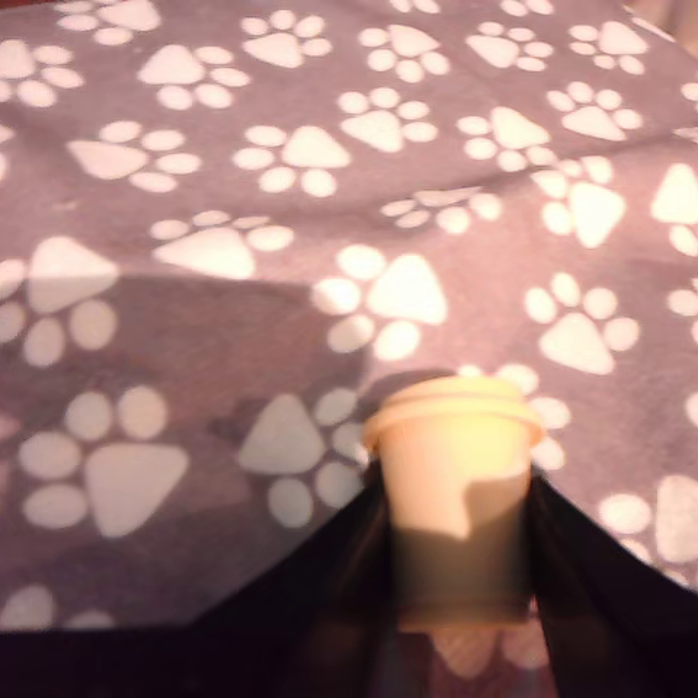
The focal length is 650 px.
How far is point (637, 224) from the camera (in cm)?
20.2
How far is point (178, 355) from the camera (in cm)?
14.7
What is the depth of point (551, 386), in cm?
16.5
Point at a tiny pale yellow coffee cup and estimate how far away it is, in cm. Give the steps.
Location: (455, 482)
Edges: (443, 379), (489, 625)
Span in pixels = √((489 − 443)² + (625 − 379)²) = 250 px
Real span ≈ 4.3 cm
Depth = focal length × real span ÷ span in pixels = 650 × 4.3 ÷ 250 = 11.2 cm
